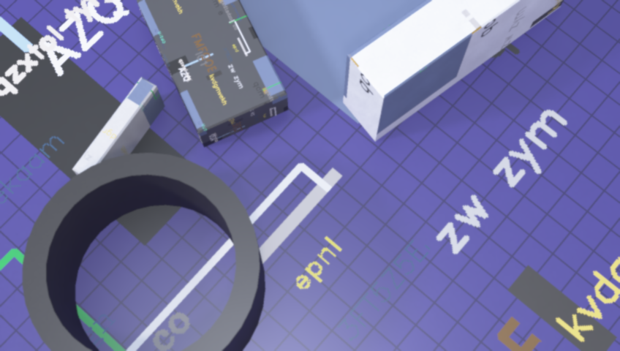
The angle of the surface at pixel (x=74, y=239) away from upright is 0 degrees.
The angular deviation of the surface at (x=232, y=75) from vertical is 90 degrees.
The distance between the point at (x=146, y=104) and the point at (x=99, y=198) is 2.1 in.
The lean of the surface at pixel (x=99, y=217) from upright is 0 degrees.
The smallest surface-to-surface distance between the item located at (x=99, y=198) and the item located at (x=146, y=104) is 0.2 in.
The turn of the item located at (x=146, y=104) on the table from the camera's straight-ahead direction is 33 degrees.
